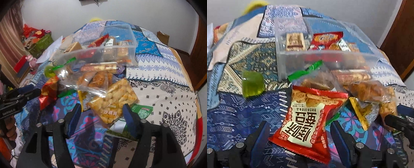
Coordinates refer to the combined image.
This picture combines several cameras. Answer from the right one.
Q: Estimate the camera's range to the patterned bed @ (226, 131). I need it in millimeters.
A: The depth is 130 mm.
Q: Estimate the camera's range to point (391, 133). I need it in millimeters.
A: The depth is 169 mm.
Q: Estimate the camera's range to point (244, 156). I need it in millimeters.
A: The depth is 57 mm.
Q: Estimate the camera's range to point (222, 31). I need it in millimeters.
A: The depth is 453 mm.
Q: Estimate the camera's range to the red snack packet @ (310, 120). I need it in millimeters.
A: The depth is 130 mm.
